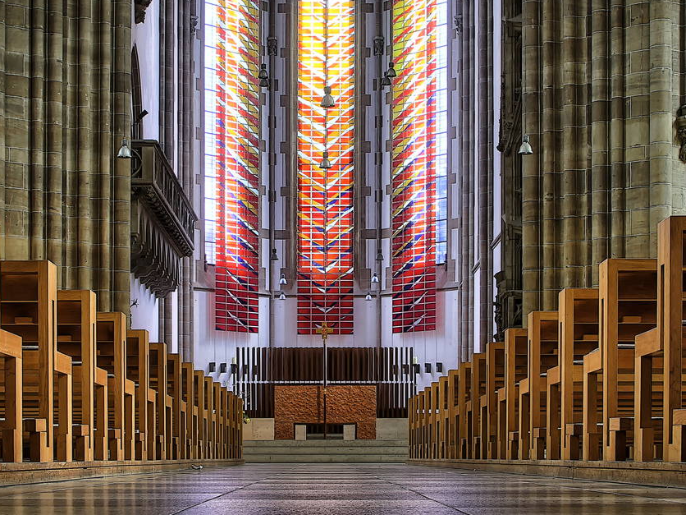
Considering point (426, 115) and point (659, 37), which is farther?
point (426, 115)

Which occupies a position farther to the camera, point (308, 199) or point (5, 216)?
point (308, 199)

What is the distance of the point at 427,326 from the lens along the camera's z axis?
3022 cm

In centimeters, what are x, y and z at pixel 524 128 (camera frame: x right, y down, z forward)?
(260, -185, 1747)

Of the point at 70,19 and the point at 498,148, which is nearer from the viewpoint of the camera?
the point at 70,19

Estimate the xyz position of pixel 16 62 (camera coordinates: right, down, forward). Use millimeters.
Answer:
(-3641, -2171, 13441)

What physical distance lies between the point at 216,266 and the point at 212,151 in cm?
286

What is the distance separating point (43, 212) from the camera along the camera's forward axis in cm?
1374

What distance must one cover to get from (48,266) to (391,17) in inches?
1044

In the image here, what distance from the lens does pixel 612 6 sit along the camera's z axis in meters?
14.9

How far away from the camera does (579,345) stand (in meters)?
7.99

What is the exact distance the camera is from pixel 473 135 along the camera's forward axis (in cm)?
2736

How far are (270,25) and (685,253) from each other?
27633 mm

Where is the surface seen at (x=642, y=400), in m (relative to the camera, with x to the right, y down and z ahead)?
(1.35, 0.65, 5.58)

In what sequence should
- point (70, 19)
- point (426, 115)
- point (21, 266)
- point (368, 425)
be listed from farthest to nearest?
point (426, 115) > point (368, 425) > point (70, 19) > point (21, 266)

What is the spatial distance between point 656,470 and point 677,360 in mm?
595

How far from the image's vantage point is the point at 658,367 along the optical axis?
22.1 feet

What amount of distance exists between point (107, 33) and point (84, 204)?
229 cm

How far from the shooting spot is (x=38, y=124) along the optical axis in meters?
13.7

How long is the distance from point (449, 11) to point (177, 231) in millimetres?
11905

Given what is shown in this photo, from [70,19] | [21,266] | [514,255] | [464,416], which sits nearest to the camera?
[21,266]

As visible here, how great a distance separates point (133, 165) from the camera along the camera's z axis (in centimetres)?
1714

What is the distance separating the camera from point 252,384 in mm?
29898
